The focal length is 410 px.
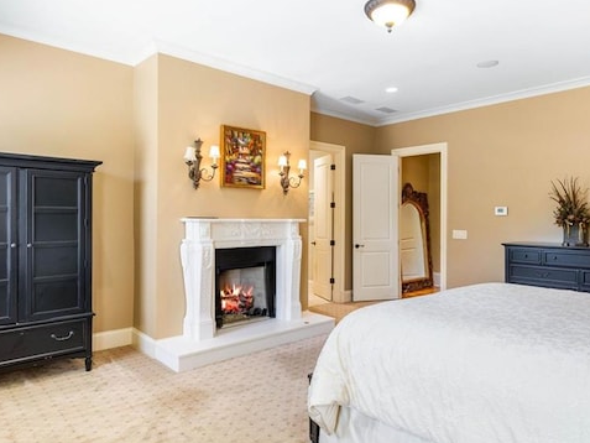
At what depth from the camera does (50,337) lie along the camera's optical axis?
131 inches

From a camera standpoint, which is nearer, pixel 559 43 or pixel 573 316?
pixel 573 316

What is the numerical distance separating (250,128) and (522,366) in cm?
363

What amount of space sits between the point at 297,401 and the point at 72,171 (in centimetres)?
255

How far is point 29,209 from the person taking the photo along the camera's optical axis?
10.6ft

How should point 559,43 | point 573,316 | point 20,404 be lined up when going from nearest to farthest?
point 573,316, point 20,404, point 559,43

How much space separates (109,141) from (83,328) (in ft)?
5.89

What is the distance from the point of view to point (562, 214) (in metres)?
4.36

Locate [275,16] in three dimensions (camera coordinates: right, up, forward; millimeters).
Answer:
(-150, 1590, 3250)

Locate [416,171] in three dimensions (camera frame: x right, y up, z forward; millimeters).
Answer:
(2271, 930, 7599)

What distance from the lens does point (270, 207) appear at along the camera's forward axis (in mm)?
4616

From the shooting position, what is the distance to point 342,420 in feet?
6.43

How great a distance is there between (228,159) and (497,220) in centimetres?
347

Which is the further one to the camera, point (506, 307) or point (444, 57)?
point (444, 57)

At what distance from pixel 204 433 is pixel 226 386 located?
0.69m

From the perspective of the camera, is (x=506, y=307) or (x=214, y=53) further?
(x=214, y=53)

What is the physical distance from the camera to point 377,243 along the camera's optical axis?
6.17m

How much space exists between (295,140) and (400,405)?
3.62 metres

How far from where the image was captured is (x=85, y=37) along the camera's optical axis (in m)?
3.76

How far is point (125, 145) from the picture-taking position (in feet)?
13.8

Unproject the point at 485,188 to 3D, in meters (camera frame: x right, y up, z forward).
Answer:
(2.51, 0.43, 5.30)

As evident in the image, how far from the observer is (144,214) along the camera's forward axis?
13.2 feet

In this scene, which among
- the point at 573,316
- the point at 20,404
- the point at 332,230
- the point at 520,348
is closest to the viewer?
the point at 520,348
